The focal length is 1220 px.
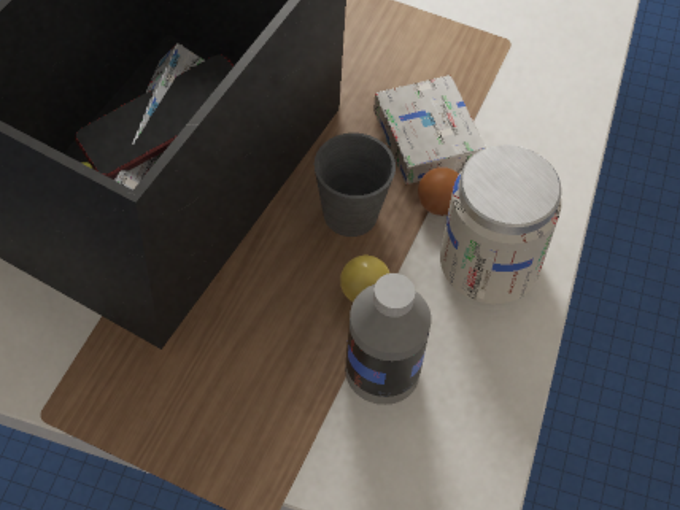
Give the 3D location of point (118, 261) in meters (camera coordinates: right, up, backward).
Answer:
(-0.169, -0.005, -0.925)

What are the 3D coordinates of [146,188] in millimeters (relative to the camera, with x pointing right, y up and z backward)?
(-134, 46, -839)

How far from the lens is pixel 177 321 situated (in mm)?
1022

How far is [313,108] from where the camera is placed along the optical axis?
1.090 m

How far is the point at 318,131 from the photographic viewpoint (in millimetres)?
1133

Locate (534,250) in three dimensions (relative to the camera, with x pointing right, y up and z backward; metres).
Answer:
(0.155, 0.004, -0.988)

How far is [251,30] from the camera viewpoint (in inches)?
44.23

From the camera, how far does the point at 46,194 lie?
2.955 feet

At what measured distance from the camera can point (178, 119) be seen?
3.355ft

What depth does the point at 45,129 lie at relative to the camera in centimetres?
106.6

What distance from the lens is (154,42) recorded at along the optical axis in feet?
3.877

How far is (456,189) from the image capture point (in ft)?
3.249
